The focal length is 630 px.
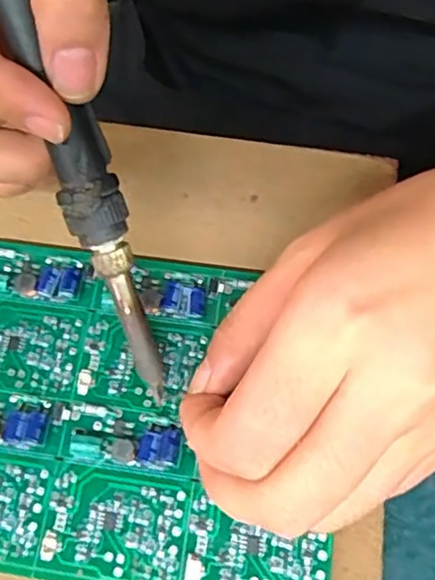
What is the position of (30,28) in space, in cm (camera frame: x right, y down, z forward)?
(-5.4, -7.5, 17.1)

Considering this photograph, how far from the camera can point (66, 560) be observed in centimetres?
20.2

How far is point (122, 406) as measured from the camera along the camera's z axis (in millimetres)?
215

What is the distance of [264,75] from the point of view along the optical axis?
355 millimetres

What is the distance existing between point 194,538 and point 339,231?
105 mm

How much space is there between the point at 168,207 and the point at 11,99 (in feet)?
0.30

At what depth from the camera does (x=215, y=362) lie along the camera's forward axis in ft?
0.64

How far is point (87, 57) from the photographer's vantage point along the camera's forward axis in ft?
0.56

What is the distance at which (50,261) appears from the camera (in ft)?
0.76

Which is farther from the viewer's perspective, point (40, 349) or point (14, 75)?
point (40, 349)

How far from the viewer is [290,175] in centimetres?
24.8

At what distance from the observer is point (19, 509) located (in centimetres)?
20.6

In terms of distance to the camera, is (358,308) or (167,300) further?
(167,300)

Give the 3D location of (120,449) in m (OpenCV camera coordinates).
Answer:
(-0.031, 0.050, 0.204)

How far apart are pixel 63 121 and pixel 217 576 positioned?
0.470 feet

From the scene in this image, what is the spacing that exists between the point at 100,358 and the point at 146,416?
0.03 metres

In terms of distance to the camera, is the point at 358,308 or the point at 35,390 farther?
the point at 35,390

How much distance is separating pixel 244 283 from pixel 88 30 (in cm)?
10.2

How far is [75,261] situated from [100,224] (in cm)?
4.9

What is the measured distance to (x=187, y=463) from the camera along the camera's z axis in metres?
0.21

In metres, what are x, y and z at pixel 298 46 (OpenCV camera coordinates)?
(0.046, -0.138, 0.343)

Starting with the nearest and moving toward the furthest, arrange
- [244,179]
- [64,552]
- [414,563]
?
1. [64,552]
2. [414,563]
3. [244,179]

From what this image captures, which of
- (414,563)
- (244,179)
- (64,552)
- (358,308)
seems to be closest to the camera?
(358,308)
